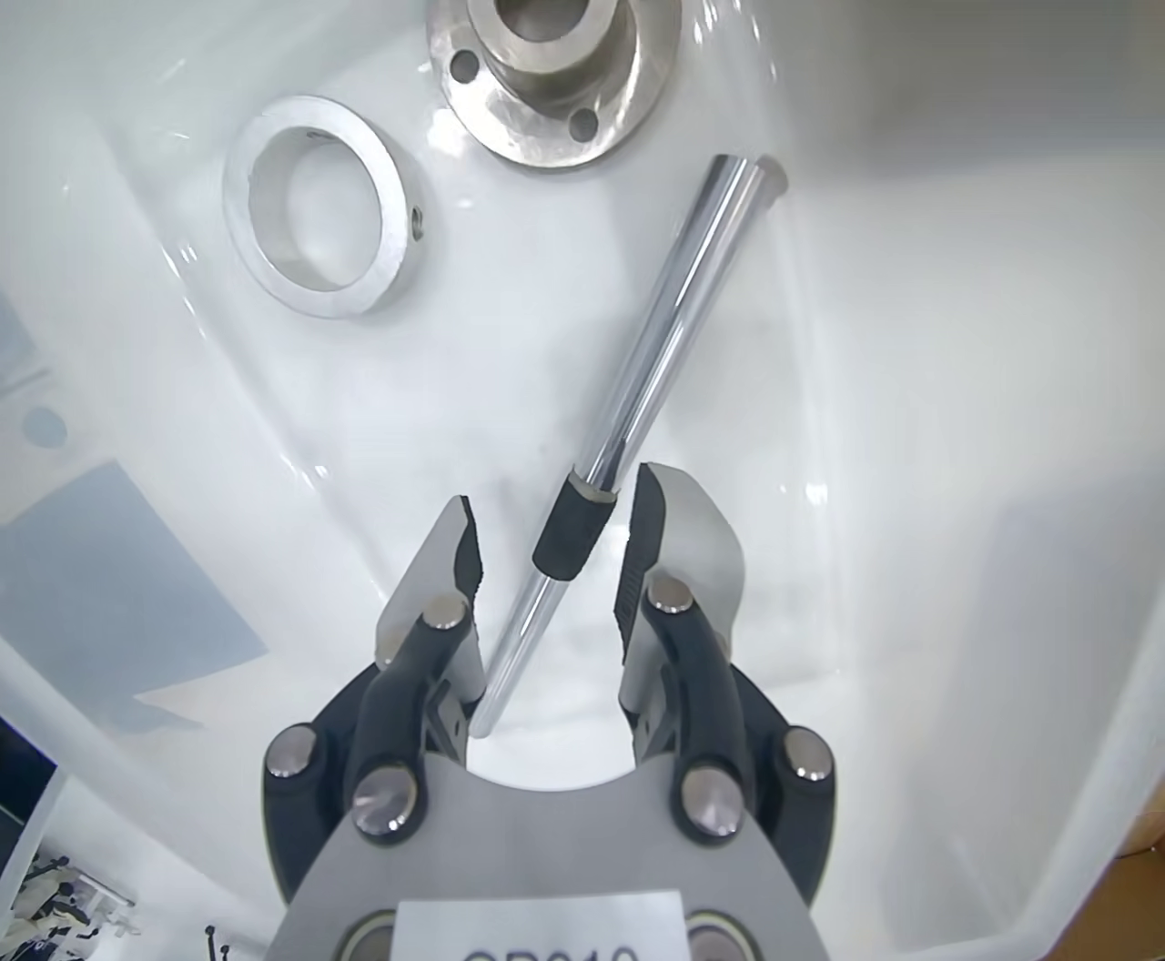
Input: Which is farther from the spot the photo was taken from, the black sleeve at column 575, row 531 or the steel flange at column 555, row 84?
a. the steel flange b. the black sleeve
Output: b
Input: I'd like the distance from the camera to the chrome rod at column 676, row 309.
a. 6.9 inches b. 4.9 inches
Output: b
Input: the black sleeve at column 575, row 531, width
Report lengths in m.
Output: 0.019 meters.
